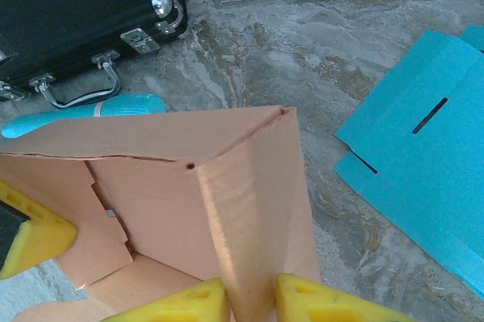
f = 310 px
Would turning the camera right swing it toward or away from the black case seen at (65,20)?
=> away from
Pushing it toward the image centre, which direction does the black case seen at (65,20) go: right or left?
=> right
